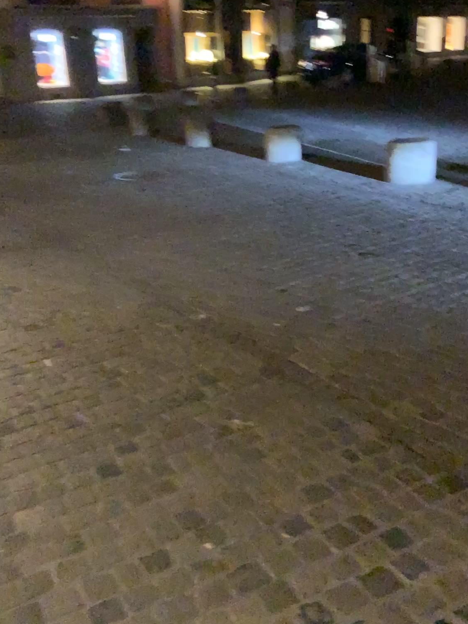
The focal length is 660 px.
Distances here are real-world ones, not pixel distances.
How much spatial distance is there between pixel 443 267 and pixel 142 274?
200 cm

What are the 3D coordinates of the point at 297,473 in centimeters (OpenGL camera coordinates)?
(23, -57, -235)

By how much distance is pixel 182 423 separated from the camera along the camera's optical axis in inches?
106

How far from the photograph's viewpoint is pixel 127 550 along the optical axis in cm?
200

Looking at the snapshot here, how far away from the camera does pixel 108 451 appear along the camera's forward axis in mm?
2506

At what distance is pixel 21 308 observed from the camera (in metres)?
3.98

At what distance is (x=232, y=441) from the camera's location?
2.55 meters

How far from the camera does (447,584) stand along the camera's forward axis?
1830 mm

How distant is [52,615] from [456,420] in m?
1.66

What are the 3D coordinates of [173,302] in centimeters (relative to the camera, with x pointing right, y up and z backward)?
(-37, 6, -400)

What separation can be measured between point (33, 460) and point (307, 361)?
134 cm

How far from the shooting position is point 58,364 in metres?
3.24

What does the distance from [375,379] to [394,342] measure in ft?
1.30

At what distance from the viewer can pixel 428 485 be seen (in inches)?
88.6

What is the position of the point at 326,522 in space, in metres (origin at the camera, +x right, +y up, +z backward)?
(0.29, -0.67, -2.09)

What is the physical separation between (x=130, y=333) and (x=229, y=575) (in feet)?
6.20

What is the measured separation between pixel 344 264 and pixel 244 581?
114 inches

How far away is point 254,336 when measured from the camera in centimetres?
348
